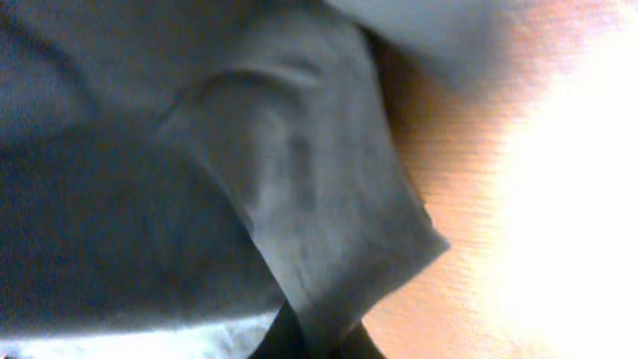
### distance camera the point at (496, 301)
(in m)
That's 0.093 metres.

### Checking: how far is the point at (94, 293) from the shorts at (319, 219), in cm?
Somewhere around 11.9 centimetres.

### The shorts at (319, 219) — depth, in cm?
I'd estimate 9.3 centimetres.

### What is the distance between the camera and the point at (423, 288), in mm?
Somewhere near 102 millimetres.

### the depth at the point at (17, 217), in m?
Maybe 0.136 metres.

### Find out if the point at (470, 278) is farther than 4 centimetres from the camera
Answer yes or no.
Yes

